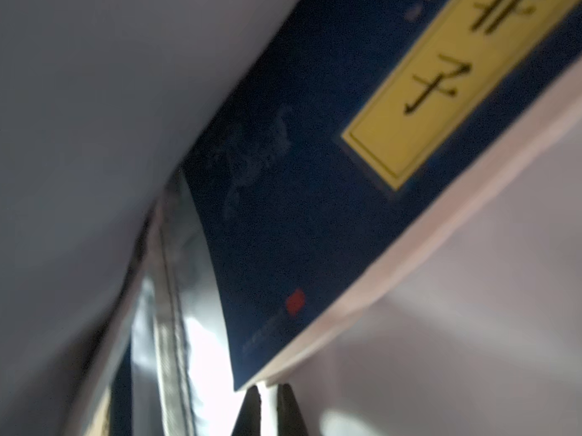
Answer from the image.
With the blue book as the reference, the yellow label lies to the right in the picture.
Looking at the image, the yellow label is positioned relative to the blue book in this vertical direction: up.
Pushing the yellow label to the blue book moves it, in depth from the camera, farther
